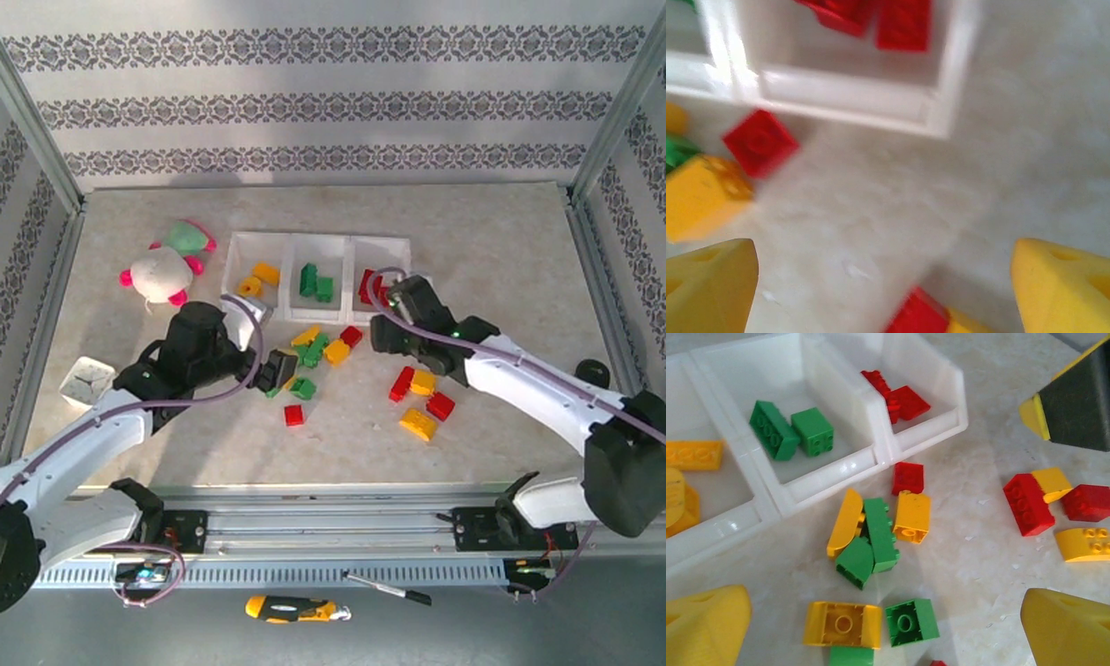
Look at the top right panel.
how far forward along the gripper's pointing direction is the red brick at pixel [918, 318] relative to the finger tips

4.1 centimetres

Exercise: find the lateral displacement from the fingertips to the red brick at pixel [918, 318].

1.7 centimetres right

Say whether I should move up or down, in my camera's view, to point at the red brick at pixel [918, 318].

down

